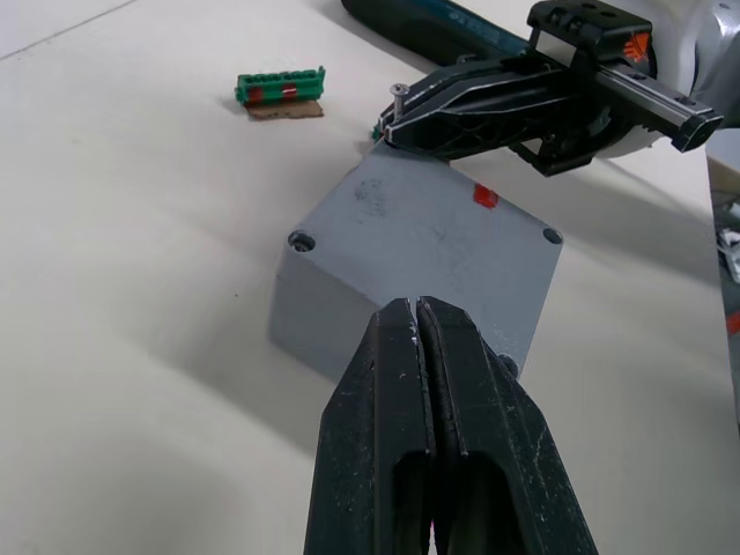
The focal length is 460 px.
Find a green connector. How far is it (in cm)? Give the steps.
Location: (291, 86)
Opposite edges: (235, 92), (323, 82)
Size in the image = √((323 − 235)² + (92 − 82)²) = 89 px
True size ≈ 4.8 cm
Distance = focal length × true size ÷ size in the image = 460 × 4.8 ÷ 89 = 24.8 cm
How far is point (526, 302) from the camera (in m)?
0.138
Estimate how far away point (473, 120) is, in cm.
16.1
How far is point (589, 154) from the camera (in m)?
0.181
